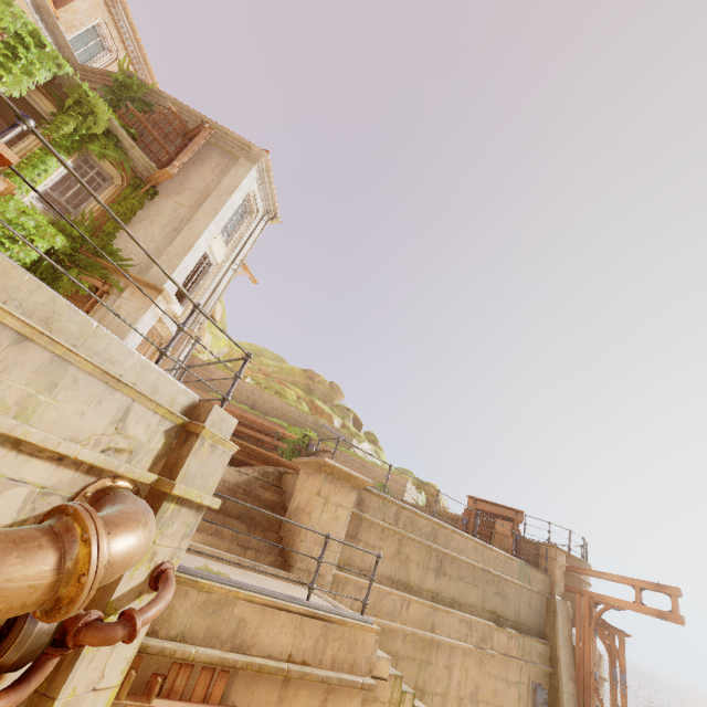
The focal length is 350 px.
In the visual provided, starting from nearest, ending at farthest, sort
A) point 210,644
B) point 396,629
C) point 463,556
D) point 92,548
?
point 92,548 < point 210,644 < point 396,629 < point 463,556

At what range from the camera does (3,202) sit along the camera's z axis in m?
10.3

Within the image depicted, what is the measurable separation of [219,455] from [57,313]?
2322 mm

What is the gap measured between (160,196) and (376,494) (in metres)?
13.9

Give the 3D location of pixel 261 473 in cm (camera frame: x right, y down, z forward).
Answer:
(-275, 358, 1055)

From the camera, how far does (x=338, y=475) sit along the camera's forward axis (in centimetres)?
854

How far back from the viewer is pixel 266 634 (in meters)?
4.85

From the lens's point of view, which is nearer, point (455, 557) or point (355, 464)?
point (455, 557)

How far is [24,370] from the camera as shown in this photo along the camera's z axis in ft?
8.96

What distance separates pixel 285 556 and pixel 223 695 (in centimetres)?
338

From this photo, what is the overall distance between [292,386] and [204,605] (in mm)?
24568

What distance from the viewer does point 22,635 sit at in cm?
262

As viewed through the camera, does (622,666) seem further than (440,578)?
Yes

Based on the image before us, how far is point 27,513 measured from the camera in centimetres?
284

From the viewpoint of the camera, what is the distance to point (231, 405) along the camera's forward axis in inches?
655

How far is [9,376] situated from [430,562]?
430 inches

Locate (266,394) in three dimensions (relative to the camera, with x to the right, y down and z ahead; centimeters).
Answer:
(-458, 219, 1866)

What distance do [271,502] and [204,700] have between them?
203 inches

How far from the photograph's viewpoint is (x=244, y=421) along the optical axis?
16.5 metres

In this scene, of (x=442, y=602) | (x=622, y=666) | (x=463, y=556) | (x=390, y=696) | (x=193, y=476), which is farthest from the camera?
(x=622, y=666)

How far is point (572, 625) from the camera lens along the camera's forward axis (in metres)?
13.6

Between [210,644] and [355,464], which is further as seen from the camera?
[355,464]

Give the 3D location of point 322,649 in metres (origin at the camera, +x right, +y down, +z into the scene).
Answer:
(-0.47, 4.37, 5.23)
